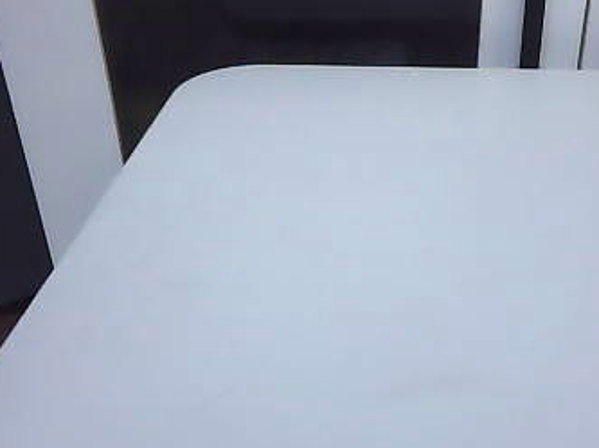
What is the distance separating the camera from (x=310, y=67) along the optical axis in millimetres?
521

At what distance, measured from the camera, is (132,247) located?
35.5cm

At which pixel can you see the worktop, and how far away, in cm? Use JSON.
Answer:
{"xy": [470, 306], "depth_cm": 30.8}

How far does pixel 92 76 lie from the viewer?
58.3 centimetres

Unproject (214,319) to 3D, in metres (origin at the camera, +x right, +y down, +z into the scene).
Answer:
(-0.031, 0.036, 0.311)

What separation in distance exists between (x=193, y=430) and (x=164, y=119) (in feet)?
0.779

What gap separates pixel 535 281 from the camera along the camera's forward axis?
31.9 centimetres

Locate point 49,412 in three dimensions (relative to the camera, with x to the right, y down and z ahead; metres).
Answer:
(-0.080, 0.061, 0.276)

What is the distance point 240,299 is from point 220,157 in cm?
12.1

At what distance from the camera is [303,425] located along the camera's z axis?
0.263 meters

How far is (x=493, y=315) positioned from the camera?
302 millimetres

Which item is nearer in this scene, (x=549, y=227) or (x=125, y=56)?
(x=549, y=227)

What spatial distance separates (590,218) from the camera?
1.166ft

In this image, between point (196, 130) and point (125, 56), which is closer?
point (196, 130)

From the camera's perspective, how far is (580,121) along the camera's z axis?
0.438 metres

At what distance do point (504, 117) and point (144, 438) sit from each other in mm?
275

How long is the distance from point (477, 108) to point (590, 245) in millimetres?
143

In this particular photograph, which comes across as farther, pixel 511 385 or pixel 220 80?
pixel 220 80
